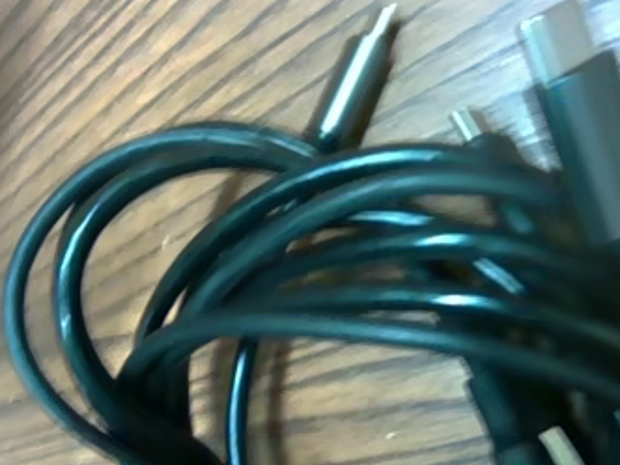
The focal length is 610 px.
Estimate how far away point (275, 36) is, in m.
0.142
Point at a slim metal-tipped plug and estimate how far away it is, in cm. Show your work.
Position in the image: (352, 94)
Endpoints: (335, 68), (381, 88)
Apparent size = √((381 − 335)² + (88 − 68)²) = 50 px
Actual size ≈ 1.1 cm
Depth = focal length × actual size ÷ apparent size = 610 × 1.1 ÷ 50 = 13.4 cm
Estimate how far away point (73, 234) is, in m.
0.134
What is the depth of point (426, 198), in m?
0.120
